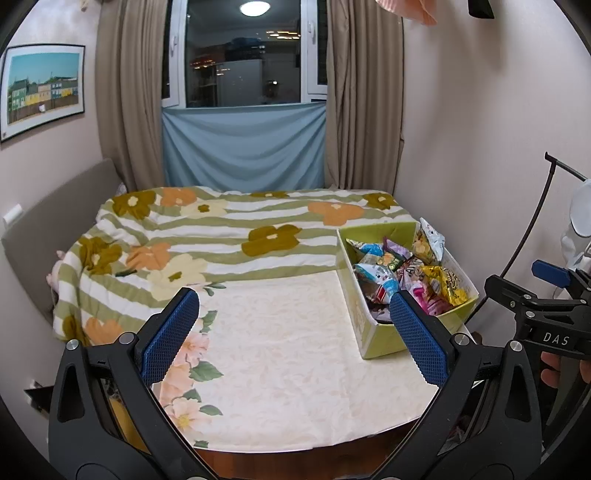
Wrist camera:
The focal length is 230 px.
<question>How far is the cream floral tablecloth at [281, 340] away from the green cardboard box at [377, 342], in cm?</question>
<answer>Approximately 20.5 centimetres.</answer>
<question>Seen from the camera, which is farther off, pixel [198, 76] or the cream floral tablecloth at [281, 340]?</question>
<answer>Pixel [198, 76].</answer>
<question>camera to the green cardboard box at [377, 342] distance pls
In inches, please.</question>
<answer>Approximately 13.8 inches.</answer>
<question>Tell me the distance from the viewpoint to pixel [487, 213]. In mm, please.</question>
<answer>Approximately 748 millimetres.</answer>
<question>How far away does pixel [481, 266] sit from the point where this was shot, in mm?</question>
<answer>Approximately 776 millimetres.</answer>
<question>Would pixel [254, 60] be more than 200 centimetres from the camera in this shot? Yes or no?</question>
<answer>No.</answer>
